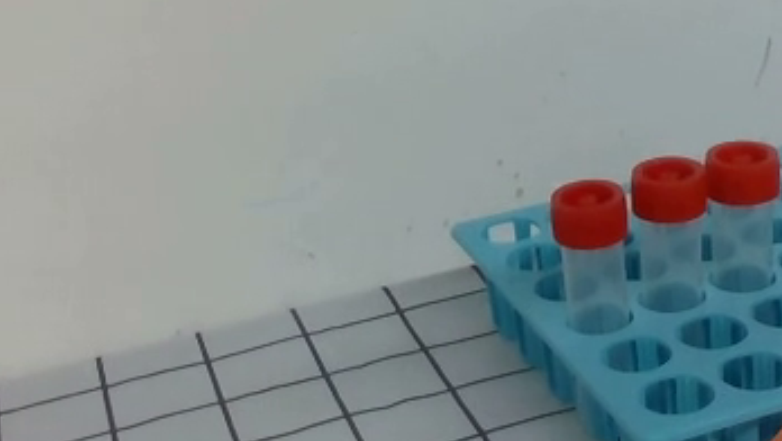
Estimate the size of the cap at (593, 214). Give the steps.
Physical size ≈ 2.8 cm
Edge pixels: (551, 214), (625, 214)
Size in the image = 625 - 551 = 74 px
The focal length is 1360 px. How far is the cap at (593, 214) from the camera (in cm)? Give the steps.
Depth = focal length · physical size / size in the image = 1360 · 2.8 / 74 = 51.5 cm
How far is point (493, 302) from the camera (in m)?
0.65
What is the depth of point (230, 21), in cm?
62.8
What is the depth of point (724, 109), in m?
0.74
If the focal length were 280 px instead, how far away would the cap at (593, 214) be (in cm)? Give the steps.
Depth = focal length · physical size / size in the image = 280 · 2.8 / 74 = 10.6 cm
